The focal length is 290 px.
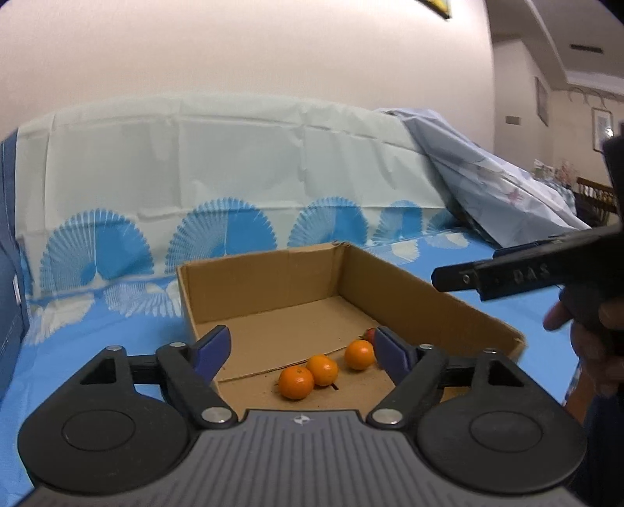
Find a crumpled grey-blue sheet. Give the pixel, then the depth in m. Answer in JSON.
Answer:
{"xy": [488, 183], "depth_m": 0.867}

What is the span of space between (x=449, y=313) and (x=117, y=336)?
1.622ft

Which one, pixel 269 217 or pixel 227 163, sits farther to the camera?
pixel 269 217

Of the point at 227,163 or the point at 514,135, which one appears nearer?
the point at 227,163

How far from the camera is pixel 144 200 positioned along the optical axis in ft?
1.75

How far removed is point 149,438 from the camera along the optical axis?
47 millimetres

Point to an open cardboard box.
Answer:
(429,289)

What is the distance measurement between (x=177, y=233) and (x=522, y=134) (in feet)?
10.61

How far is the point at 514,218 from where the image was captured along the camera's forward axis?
0.80 metres

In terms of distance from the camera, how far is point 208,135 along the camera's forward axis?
1.921 ft

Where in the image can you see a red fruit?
[369,334]

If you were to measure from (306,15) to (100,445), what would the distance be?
3.690ft

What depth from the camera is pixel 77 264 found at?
0.46 metres

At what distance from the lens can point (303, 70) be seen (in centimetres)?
79.2

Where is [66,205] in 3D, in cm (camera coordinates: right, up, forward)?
(-48.2, 11.5, 43.3)

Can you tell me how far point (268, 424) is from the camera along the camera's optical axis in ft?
0.19

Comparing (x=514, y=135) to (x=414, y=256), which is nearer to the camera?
(x=414, y=256)

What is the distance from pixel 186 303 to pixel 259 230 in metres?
0.42

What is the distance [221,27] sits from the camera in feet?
2.03

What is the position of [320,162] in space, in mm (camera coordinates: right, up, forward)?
(44, 267, 749)
